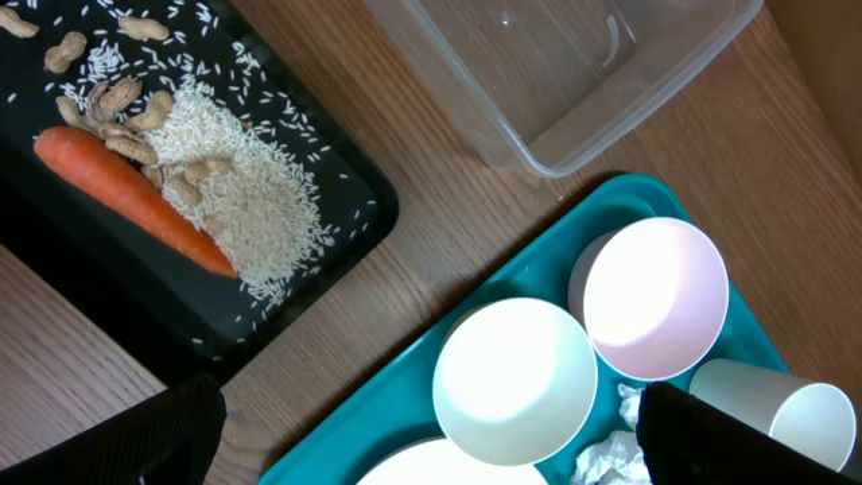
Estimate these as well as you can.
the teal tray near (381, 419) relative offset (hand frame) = 3.8 cm left; 19.3 cm down; 16.7 cm forward
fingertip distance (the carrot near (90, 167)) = 27.1 cm
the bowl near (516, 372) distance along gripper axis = 19.2 cm
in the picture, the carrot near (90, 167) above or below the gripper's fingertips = above
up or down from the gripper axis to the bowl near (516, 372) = down
